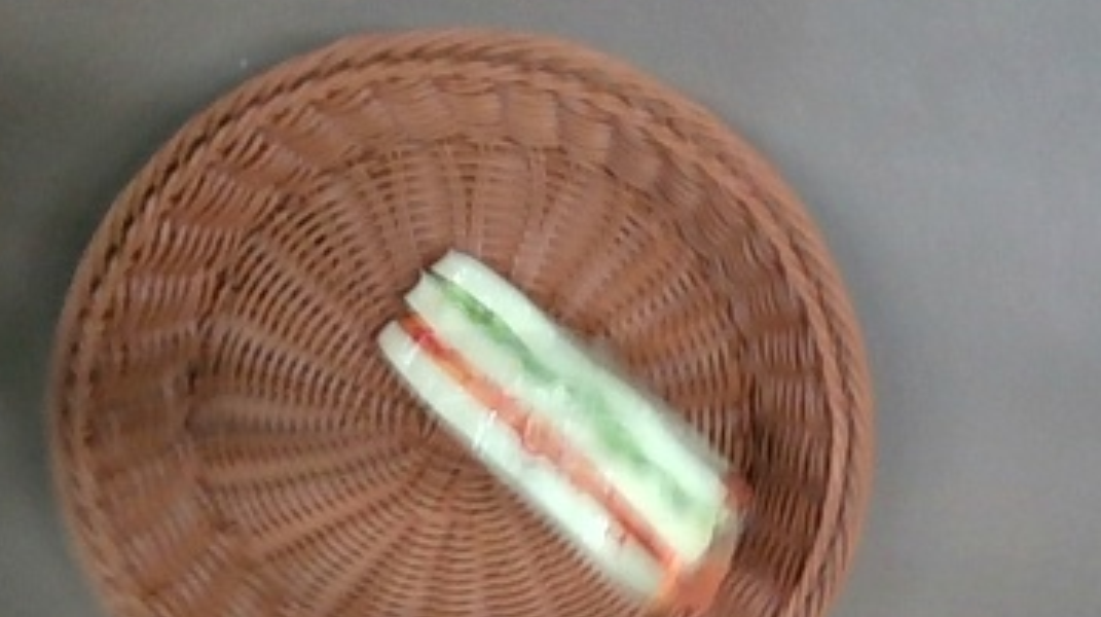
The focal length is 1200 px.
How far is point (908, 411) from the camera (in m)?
0.488
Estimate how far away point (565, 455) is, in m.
0.393
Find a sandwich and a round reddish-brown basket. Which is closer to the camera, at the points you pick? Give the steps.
Sandwich: at (562, 427), depth ≈ 39.5 cm
Round reddish-brown basket: at (235, 587), depth ≈ 47.6 cm
Compare the depths: 39.5 < 47.6
Closer to the camera: sandwich
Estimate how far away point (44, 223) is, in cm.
45.3
